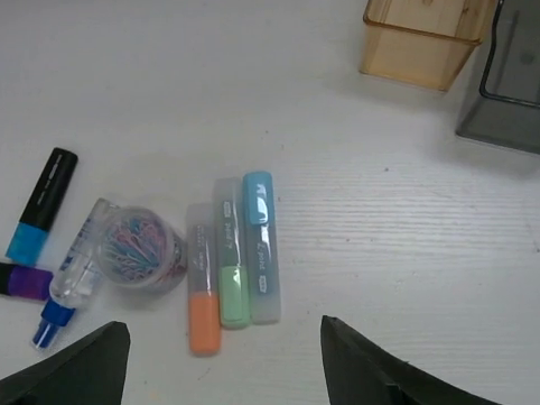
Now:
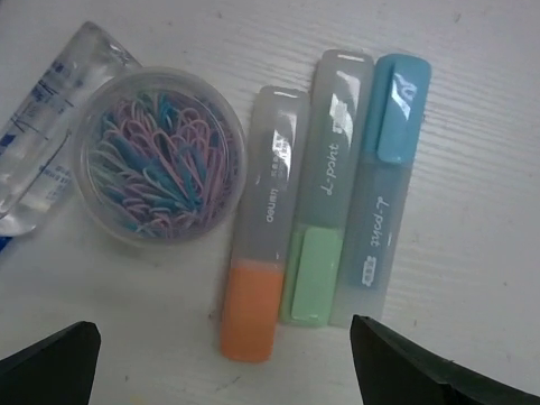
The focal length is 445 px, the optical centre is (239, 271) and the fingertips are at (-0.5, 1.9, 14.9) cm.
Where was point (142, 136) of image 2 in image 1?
[125, 238]
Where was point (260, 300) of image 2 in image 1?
[206, 314]
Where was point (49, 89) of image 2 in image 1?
[85, 231]
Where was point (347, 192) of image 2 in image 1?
[242, 244]
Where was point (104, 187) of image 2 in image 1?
[112, 266]
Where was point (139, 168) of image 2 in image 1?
[125, 253]
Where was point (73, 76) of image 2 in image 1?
[95, 223]
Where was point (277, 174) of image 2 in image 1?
[201, 244]
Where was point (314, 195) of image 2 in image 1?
[223, 250]
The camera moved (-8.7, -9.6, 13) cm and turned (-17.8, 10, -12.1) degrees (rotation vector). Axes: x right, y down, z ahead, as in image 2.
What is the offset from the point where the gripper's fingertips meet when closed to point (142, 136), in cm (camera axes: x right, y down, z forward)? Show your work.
Match in image 1: (125, 238)
Lens distortion: small
With the camera's turn undone = (125, 238) rotated by (17.8, -10, 12.1) degrees = (50, 47)
Parallax in x = 50 - 142 = -92 px
Pixels from centre = 50 - 239 = -189 px
Depth = (focal length * move right - pixels from centre * move ahead) / parallax = (445 * (-8.7) - (-189) * 13) / (-92) = (-3871.5 - (-2457)) / (-92) = -1414.5 / (-92) = 15.4 cm
Right of the camera = (x - centre x) * depth / focal length = (142 - 239) * 15.4 / 445 = -3.4 cm
Down from the camera = (y - centre y) * depth / focal length = (136 - 271) * 15.4 / 445 = -4.7 cm
From the fingertips = (right, down, depth) - fingertips = (-3.4, -4.7, 15.4) - (-0.5, 1.9, 14.9) = (-2.9, -6.6, 0.5) cm
Between the fingers? no
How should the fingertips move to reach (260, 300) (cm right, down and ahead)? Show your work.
Match in image 1: (206, 314)
Lens distortion: small
With the camera's turn undone = (206, 314) rotated by (17.8, -10, 12.1) degrees = (131, 157)
Parallax in y = 157 - 300 = -143 px
Pixels from centre = 157 - 271 = -114 px
Depth = (focal length * move down - pixels from centre * move ahead) / parallax = (445 * (-9.6) - (-114) * 13) / (-143) = (-4272 - (-1482)) / (-143) = -2790 / (-143) = 19.5 cm
Right of the camera = (x - centre x) * depth / focal length = (260 - 239) * 19.5 / 445 = 0.9 cm
Down from the camera = (y - centre y) * depth / focal length = (300 - 271) * 19.5 / 445 = 1.3 cm
From the fingertips = (right, down, depth) - fingertips = (0.9, 1.3, 19.5) - (-0.5, 1.9, 14.9) = (1.4, -0.6, 4.6) cm
Between the fingers? no
